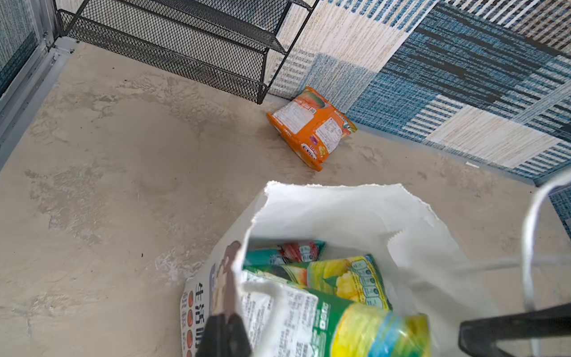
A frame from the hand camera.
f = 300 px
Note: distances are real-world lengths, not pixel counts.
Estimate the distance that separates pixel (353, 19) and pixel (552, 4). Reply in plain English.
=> Pixel (353, 19) and pixel (552, 4) sit about 29.1 cm from each other.
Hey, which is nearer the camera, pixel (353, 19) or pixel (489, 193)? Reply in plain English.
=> Of the two, pixel (353, 19) and pixel (489, 193), the one nearest the camera is pixel (353, 19).
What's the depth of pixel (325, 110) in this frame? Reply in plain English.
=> As far as I can tell, pixel (325, 110) is 62.0 cm from the camera.
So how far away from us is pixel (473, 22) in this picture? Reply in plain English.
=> Measured from the camera, pixel (473, 22) is 56.6 cm away.
